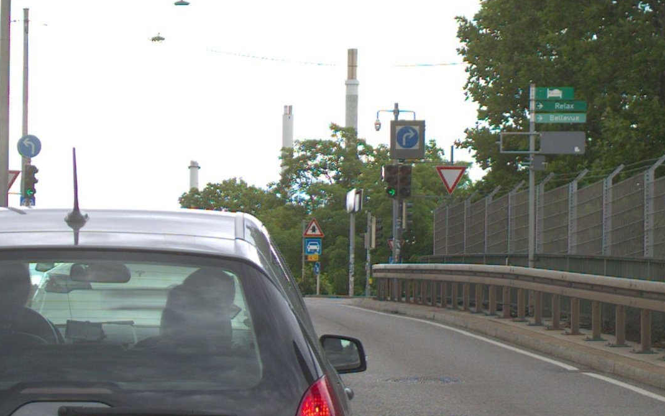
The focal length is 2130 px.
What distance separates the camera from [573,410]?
58.9 ft

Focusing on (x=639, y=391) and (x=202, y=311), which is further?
(x=639, y=391)

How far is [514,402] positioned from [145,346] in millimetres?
13053

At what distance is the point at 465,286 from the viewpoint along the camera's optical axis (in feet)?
142

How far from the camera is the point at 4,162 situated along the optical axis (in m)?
54.2

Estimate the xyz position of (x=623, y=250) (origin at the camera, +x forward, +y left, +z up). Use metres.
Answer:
(30.26, -4.10, -0.59)

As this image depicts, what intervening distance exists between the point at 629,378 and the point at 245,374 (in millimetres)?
16225

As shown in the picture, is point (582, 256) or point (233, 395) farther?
point (582, 256)

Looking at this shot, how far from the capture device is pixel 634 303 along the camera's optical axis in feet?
80.9

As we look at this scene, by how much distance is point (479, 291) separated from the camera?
41.4 m

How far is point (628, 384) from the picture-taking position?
69.2ft

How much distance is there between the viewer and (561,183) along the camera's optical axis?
3984cm

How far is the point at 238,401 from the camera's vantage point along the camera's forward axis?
590 cm

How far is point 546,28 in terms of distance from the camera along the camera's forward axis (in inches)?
1663

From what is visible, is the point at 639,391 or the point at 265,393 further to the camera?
the point at 639,391

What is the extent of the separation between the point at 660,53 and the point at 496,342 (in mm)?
14490

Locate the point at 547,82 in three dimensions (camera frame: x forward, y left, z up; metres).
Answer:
(40.90, -4.09, 2.37)

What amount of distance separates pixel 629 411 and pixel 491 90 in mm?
26597

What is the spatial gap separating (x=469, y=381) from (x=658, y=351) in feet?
13.1

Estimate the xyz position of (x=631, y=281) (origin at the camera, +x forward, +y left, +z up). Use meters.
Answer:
(24.80, -3.45, -0.85)

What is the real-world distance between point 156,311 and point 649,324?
2152cm

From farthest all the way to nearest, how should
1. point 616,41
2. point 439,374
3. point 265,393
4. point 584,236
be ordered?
point 616,41
point 584,236
point 439,374
point 265,393

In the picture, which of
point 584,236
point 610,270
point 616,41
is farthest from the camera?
point 616,41
